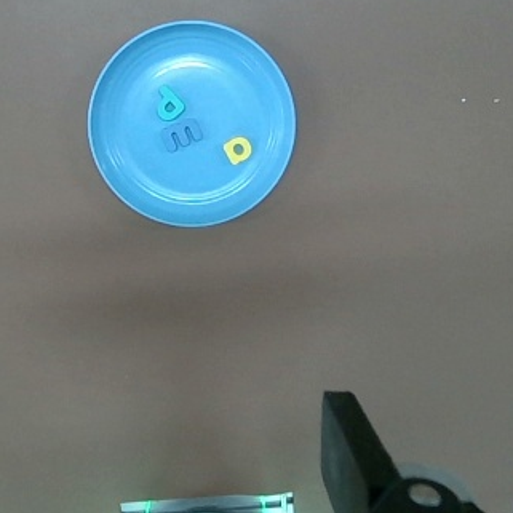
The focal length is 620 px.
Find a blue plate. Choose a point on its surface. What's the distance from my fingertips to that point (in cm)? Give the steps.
Where the fingertips would meet: pixel (141, 405), depth ≈ 16.4 cm
Blue plate: pixel (192, 117), depth ≈ 60.7 cm
Forward = object depth - fingertip depth = 60.7 - 16.4 = 44.3 cm
Right of the fingertips ≈ 2.2 cm
Down from the fingertips ≈ -11.5 cm
Distance = √(forward² + right² + down²) = √(44.3² + 2.2² + (-11.5)²) = 45.8 cm
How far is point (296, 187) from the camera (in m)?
0.625
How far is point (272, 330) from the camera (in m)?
0.653
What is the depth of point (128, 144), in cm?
61.2
